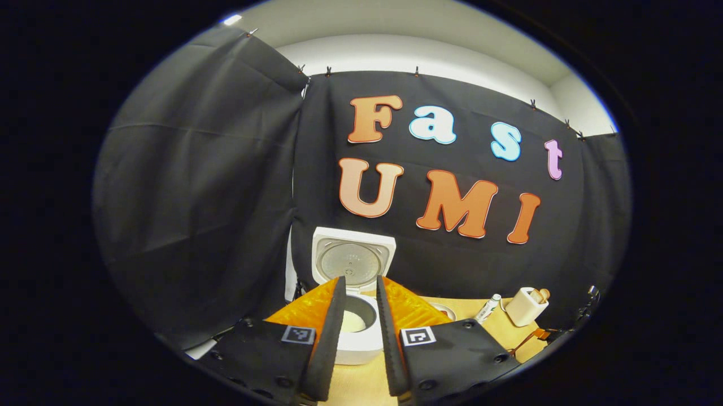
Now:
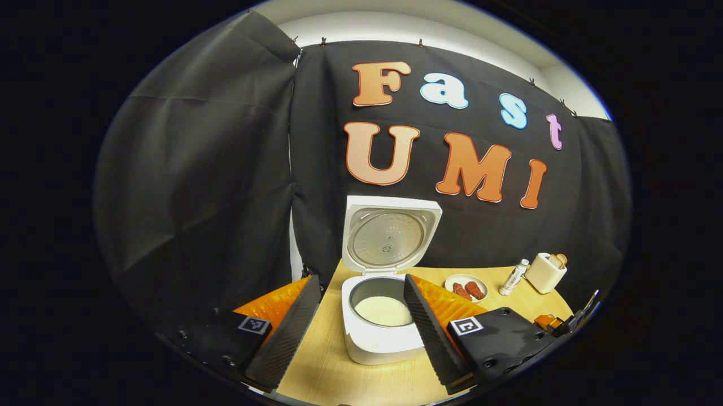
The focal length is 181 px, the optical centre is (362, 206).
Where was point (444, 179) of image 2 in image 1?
[425, 215]
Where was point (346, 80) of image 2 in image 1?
[344, 115]
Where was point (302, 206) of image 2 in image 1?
[300, 228]
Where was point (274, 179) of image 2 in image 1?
[276, 202]
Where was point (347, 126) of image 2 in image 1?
[341, 161]
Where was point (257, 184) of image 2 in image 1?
[261, 206]
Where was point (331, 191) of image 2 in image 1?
[326, 218]
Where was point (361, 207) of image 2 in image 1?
[324, 237]
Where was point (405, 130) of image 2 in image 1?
[391, 168]
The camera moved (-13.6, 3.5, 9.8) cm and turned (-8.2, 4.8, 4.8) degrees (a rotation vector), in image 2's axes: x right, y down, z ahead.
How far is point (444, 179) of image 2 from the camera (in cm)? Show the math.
In image 1: (425, 215)
Lens distortion: too large to triangulate
Depth ≈ 72.2 cm
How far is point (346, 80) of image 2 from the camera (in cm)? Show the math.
In image 1: (344, 115)
Lens distortion: too large to triangulate
Depth ≈ 66.3 cm
